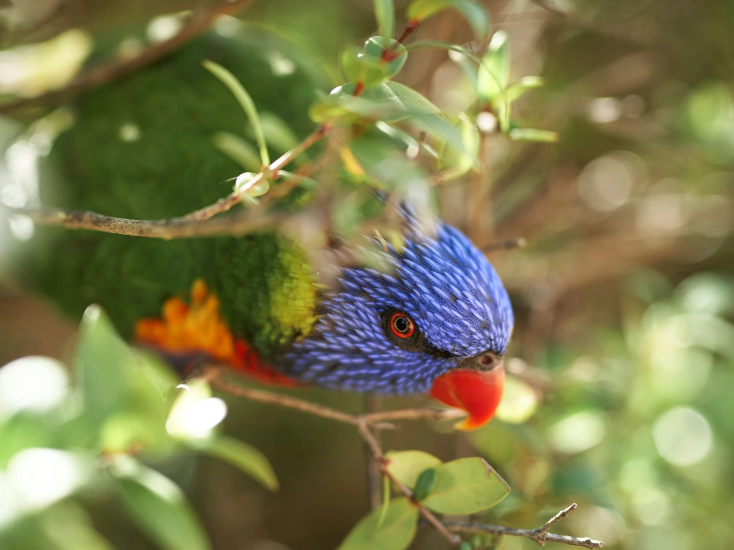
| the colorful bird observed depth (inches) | 7 |
